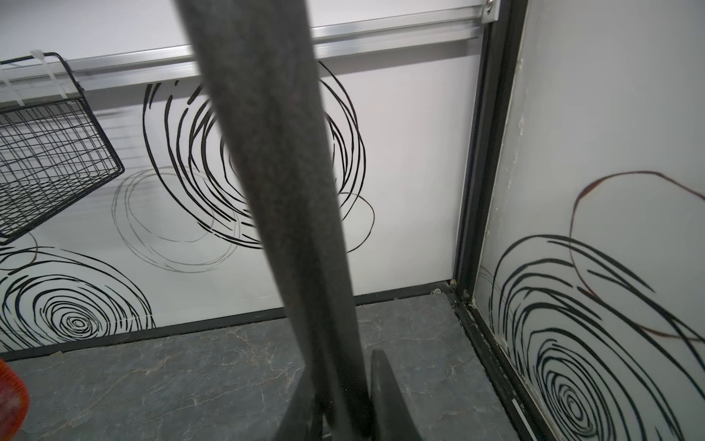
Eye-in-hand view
What's the camera's distance to the surface at (x=418, y=249)?
a: 279 mm b: 468 mm
Answer:
b
Now find how far the surface at (x=451, y=44) is from the surface at (x=418, y=249).
a: 473 mm b: 304 mm c: 196 mm
Answer:
b
Camera-to-surface at (x=607, y=228) range?
a: 109 mm b: 212 mm
Answer:
b
What's the z-distance of the surface at (x=321, y=14) from the camera?
a: 107 mm b: 175 mm c: 285 mm
Answer:
c
How far off is the surface at (x=451, y=44) from whoever took this picture?
a: 317 mm b: 198 mm
Answer:
a
Which sits in front relative to the camera, the surface at (x=436, y=236) or the surface at (x=220, y=172)?
a: the surface at (x=436, y=236) b: the surface at (x=220, y=172)
Answer:
b
Let me know the depth of the surface at (x=112, y=76).
a: 444 mm b: 113 mm c: 178 mm d: 281 mm
Answer:
d
Let me check the distance from the surface at (x=321, y=14) to the surface at (x=607, y=228).
a: 349 mm b: 698 mm c: 1396 mm
Answer:
a
